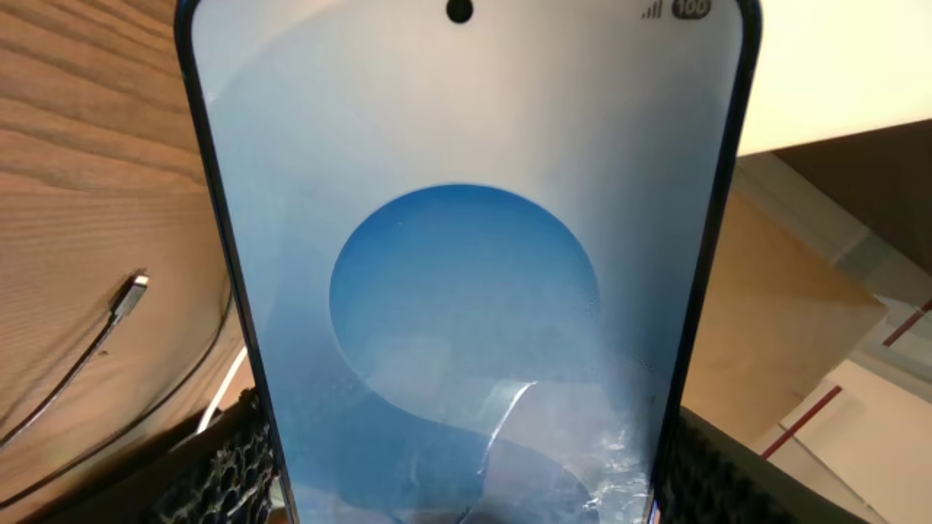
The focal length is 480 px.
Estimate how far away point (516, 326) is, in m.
0.081
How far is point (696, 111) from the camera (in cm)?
6.6
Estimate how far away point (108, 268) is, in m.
0.275
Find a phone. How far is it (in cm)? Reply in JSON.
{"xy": [468, 150], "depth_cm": 6.9}
